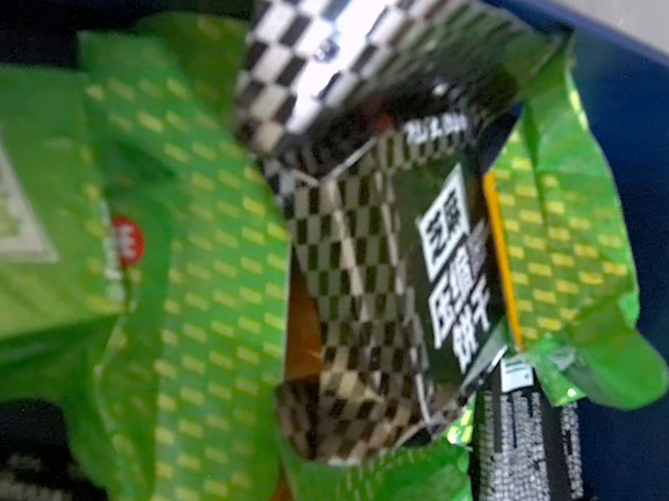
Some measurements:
Is the breadth of the green packet at pixel (549, 180) smaller than 1.3 centimeters? Write 1 for yes and 0 for no.
Answer:
0
Next, the distance between the green packet at pixel (549, 180) and the black checkered packet at pixel (388, 72). (Unit: centimeters)
Answer:
~3.6 centimeters
Estimate the actual length of the green packet at pixel (549, 180). (Unit: centimeters)
Answer:
~5.8 centimeters
